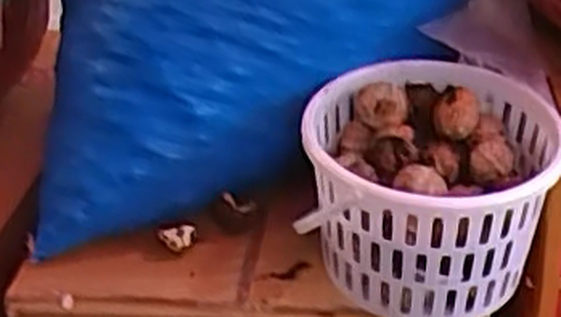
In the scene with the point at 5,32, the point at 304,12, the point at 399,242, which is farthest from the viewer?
the point at 5,32

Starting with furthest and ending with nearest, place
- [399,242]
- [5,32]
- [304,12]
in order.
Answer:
[5,32] → [304,12] → [399,242]

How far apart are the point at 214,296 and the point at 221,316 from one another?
0.018 meters

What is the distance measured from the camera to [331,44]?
640mm

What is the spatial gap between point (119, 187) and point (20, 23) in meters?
0.181

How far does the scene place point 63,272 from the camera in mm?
670

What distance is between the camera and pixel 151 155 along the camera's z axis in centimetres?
65.8

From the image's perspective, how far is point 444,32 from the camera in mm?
648

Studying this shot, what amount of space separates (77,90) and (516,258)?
1.075 feet

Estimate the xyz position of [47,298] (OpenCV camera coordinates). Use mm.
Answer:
(-160, 97, 656)

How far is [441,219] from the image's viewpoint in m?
0.552

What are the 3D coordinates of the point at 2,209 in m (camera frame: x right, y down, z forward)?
(-0.250, 0.047, 0.861)

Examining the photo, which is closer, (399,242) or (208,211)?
(399,242)

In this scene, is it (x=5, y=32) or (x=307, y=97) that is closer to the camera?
(x=307, y=97)

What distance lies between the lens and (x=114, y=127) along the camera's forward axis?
656 mm

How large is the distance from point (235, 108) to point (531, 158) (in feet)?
0.702

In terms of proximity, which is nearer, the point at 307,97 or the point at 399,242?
the point at 399,242

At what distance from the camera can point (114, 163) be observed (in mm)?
659

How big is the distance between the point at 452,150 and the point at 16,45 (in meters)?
0.369

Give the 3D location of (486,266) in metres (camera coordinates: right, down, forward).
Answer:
(0.133, 0.070, 0.587)

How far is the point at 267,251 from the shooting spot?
2.196 ft

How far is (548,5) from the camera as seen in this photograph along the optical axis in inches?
27.26

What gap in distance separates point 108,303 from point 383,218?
210 mm
